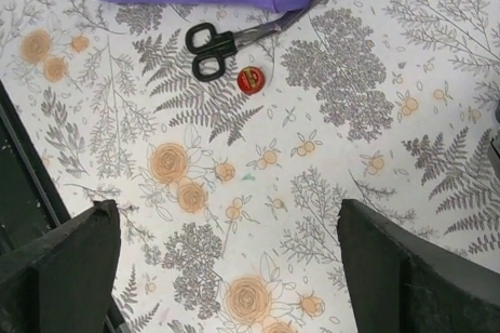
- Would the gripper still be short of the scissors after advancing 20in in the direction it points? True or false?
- false
